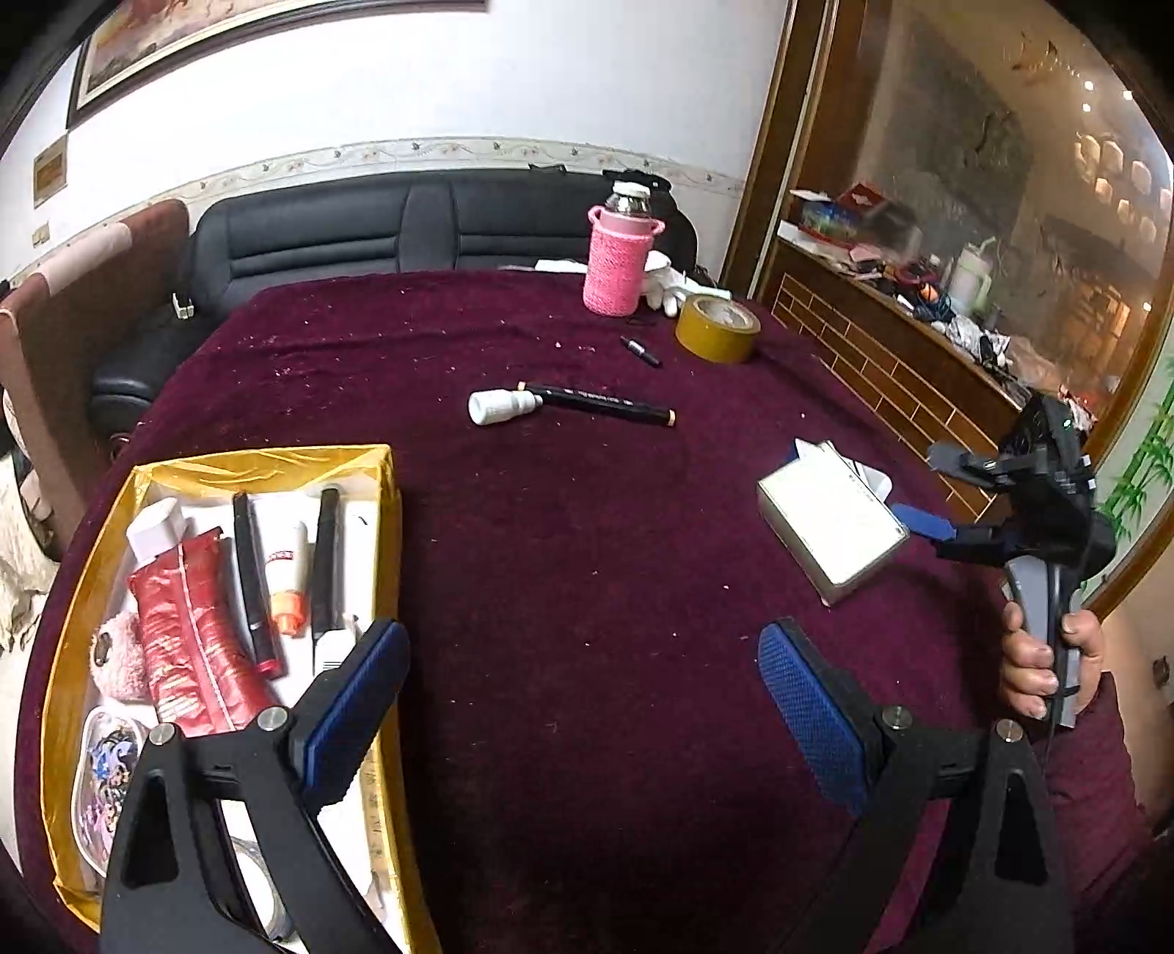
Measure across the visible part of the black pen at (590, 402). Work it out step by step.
True size ~ 15.0 cm
Endpoints: (516, 388), (676, 419)
Size in pixels = sqrt((676 - 516)**2 + (419 - 388)**2) = 163 px
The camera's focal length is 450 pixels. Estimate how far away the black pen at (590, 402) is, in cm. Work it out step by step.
Distance = focal length * true size / size in pixels = 450 * 15.0 / 163 = 41.4 cm
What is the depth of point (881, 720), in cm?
6.5
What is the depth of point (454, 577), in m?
0.268
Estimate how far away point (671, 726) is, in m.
0.220
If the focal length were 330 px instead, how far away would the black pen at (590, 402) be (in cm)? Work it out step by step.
Distance = focal length * true size / size in pixels = 330 * 15.0 / 163 = 30.4 cm
